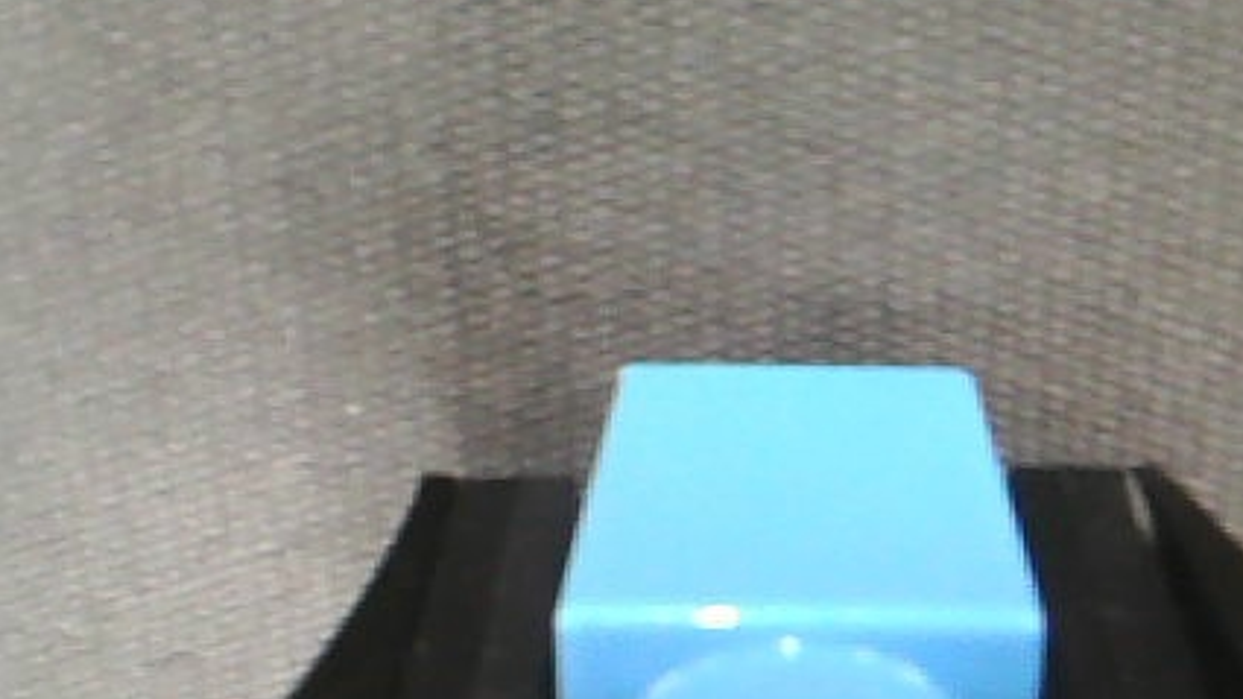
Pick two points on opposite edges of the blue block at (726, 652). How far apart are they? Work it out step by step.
Physical size ≈ 2.9 cm
Edge pixels: (557, 652), (1039, 652)
Apparent size = 1039 - 557 = 482 px
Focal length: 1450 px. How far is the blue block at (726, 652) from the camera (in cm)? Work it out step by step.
Depth = focal length · physical size / apparent size = 1450 · 2.9 / 482 = 8.7 cm
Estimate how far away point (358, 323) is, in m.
0.142
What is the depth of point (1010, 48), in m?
0.130
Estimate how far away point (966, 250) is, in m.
0.136
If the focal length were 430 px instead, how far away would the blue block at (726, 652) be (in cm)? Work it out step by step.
Depth = focal length · physical size / apparent size = 430 · 2.9 / 482 = 2.6 cm
